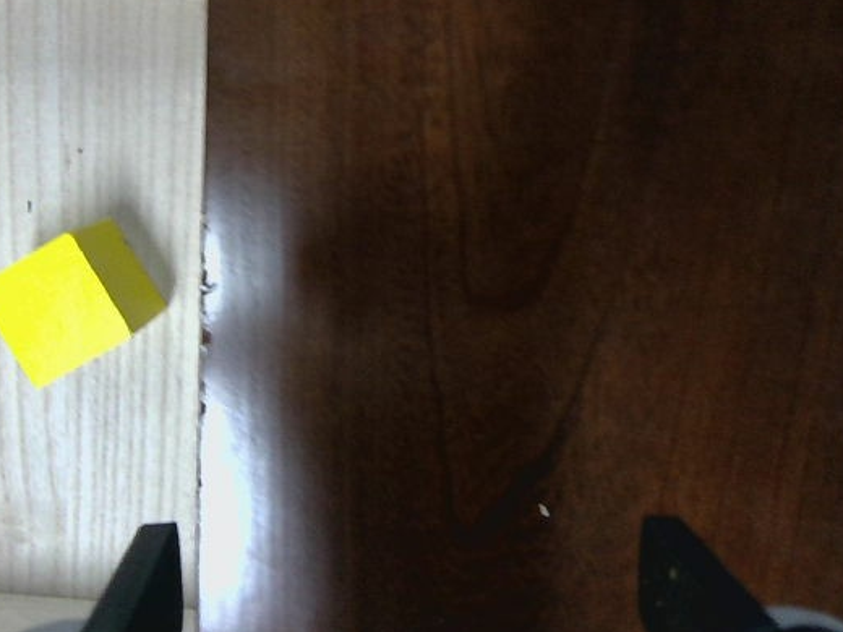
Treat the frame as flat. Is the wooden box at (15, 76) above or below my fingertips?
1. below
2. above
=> 2
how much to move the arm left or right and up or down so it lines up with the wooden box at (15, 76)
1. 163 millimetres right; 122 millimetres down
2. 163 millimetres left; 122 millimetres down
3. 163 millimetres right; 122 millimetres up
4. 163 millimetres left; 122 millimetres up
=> 4
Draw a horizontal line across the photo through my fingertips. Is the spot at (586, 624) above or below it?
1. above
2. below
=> 2
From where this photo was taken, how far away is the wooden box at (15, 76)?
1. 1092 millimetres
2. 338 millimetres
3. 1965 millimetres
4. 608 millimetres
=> 2
